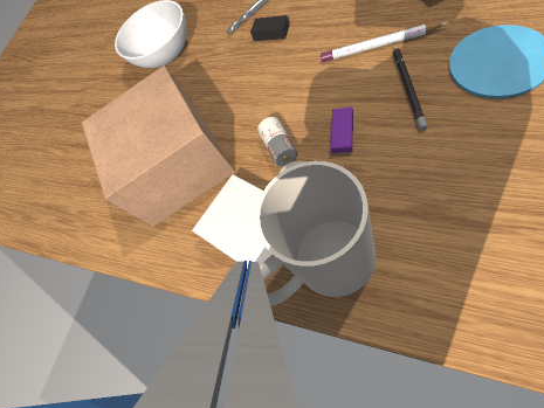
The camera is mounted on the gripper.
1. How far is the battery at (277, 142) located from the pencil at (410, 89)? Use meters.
0.15
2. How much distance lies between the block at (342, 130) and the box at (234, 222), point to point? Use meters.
0.15
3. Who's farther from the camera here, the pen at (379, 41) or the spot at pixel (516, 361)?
pen at (379, 41)
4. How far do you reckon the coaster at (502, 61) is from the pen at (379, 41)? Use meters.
0.13
